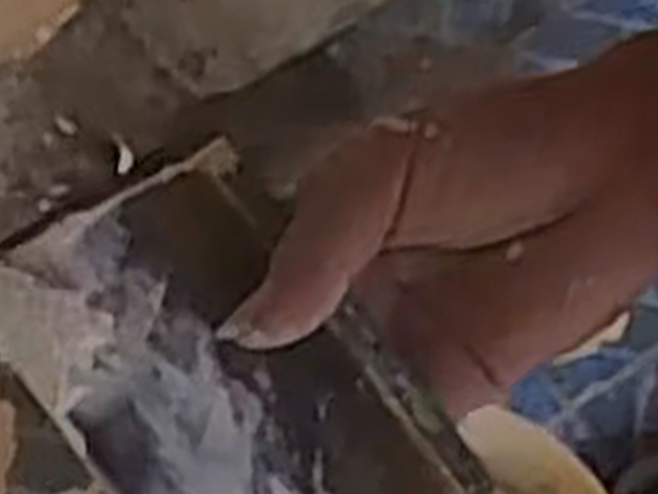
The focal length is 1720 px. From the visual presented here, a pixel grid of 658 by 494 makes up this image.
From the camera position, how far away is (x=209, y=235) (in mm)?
463

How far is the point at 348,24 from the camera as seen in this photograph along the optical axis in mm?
1054

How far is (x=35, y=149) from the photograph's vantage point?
997 millimetres

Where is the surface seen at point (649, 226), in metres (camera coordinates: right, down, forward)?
(0.082, -0.005, 0.451)

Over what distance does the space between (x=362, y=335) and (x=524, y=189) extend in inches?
2.25

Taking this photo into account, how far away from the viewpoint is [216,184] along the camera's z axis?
46.9cm

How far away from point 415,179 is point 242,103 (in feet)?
1.908

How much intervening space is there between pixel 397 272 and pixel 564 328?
0.048 m

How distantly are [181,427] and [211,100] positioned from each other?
60.9 cm

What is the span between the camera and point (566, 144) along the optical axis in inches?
17.46

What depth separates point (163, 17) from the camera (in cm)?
104.2

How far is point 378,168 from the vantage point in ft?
1.455

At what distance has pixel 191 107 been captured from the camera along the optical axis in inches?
39.97

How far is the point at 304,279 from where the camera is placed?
1.448ft

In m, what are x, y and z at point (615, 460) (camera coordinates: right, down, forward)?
(0.160, 0.120, 0.974)

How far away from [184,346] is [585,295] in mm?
105

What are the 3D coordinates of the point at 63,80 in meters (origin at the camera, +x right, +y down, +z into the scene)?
(-0.156, -0.098, 1.012)
